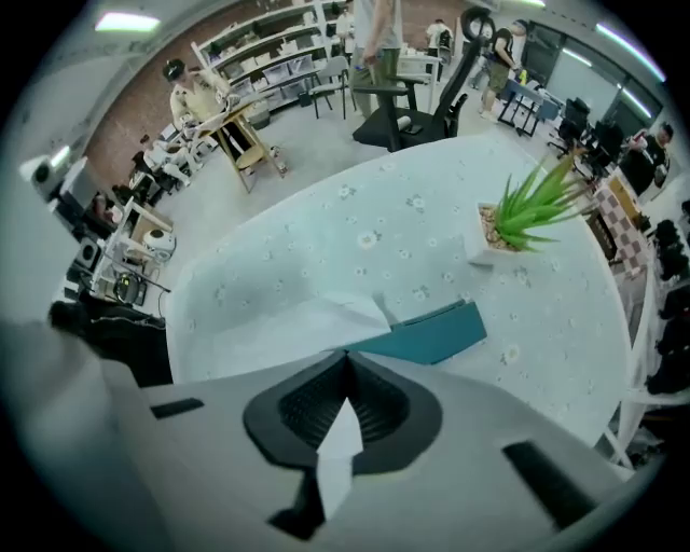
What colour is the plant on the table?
Bright green
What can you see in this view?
A floral-covered table with a potted plant and a flat teal object, plus chairs, shelves and several people around the room.
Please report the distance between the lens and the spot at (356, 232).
roughly 182 mm
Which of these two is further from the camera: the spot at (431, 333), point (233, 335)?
point (233, 335)
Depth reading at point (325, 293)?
roughly 165 mm
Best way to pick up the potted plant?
Grip the pot, keep it upright, avoid the leaves.
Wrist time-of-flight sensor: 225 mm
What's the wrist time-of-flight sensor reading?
225 mm
